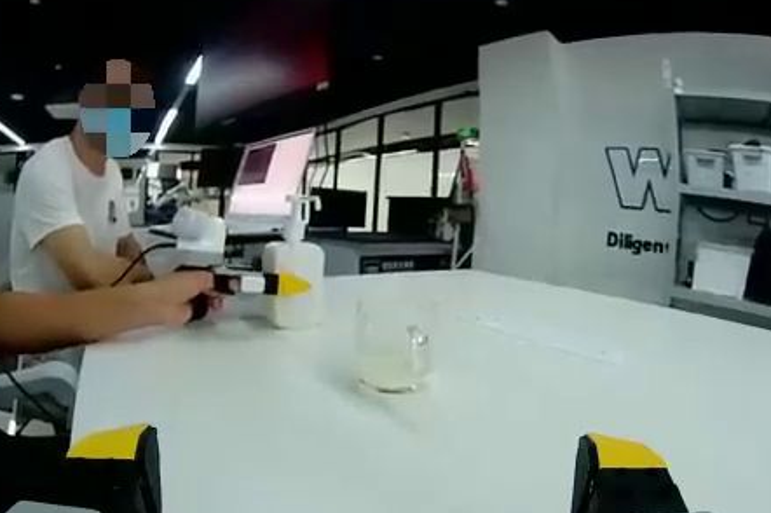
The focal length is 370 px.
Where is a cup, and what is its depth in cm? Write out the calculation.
Position in the image: (396, 327)
Opposite edges: (356, 343), (431, 343)
Span in pixels = 431 - 356 = 75 px
True span ≈ 6.9 cm
Depth = focal length · true span / span in pixels = 370 · 6.9 / 75 = 34.0 cm
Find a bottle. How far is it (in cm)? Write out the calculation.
Position in the image: (299, 257)
Opposite edges: (262, 261), (323, 261)
Span in pixels = 323 - 262 = 61 px
True span ≈ 9.1 cm
Depth = focal length · true span / span in pixels = 370 · 9.1 / 61 = 55.2 cm
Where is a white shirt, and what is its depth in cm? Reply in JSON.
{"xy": [60, 192], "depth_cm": 57.8}
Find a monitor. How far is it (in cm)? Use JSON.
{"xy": [272, 166], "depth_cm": 88.9}
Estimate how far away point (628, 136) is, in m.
1.98
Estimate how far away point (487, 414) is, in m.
0.29
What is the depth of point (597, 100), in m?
2.09
